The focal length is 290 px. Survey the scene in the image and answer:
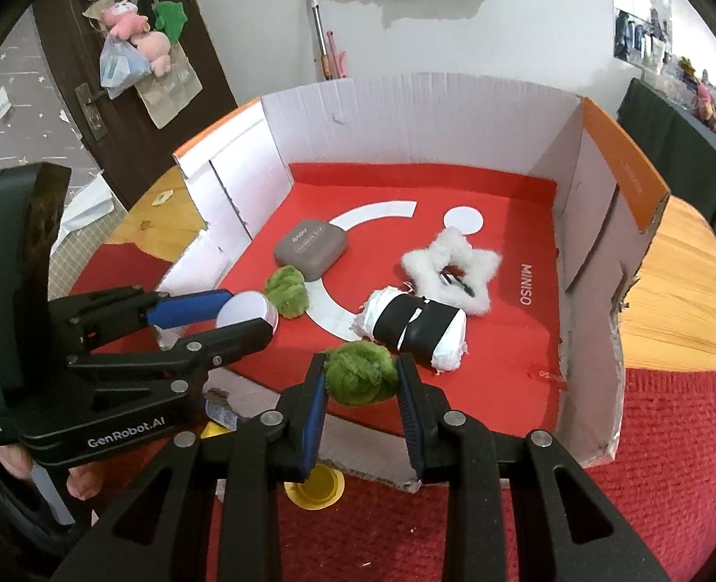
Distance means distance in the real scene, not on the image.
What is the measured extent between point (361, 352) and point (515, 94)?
0.199m

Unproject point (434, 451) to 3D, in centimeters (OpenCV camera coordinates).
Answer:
(2.0, 4.3, 6.8)

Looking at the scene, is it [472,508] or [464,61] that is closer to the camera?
[472,508]

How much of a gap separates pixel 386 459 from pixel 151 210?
0.519 m

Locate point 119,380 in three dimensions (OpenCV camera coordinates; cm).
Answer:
(-9.7, 3.6, 8.4)

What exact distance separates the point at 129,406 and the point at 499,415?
159 mm

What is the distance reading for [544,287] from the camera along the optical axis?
166 mm

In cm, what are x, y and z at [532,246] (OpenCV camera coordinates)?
(12.9, -3.3, 18.7)

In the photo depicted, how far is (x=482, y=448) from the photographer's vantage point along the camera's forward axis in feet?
0.204

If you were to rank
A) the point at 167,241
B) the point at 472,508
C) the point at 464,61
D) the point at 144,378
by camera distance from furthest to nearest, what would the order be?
1. the point at 464,61
2. the point at 167,241
3. the point at 144,378
4. the point at 472,508

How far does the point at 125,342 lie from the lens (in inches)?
8.85

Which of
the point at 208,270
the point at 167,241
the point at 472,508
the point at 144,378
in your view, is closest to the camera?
the point at 472,508

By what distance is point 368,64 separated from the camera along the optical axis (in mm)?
921

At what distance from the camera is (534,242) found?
188 mm

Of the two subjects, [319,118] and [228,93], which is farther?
[228,93]

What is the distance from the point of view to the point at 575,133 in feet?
0.465

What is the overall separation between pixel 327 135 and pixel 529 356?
9.46 inches

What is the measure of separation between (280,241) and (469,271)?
141 millimetres

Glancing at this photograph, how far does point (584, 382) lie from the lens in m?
0.107

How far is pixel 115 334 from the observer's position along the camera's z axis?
0.123m

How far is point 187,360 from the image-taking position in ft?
0.333

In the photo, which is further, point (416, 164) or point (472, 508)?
point (416, 164)

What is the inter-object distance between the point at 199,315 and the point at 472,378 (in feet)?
0.540
